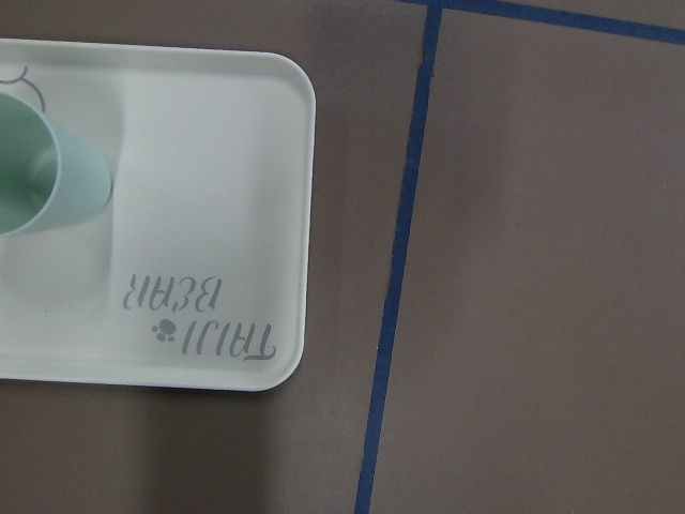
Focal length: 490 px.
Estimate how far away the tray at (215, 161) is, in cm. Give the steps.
Actual size ≈ 22.9 cm
Opposite edges: (142, 386), (159, 47)
Apparent size = √((159 - 142)² + (386 - 47)²) = 339 px
Distance from the camera = focal length · actual size / apparent size = 490 · 22.9 / 339 = 33.1 cm
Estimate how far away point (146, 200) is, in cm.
33.8
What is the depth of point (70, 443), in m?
0.34
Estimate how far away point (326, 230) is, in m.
0.34
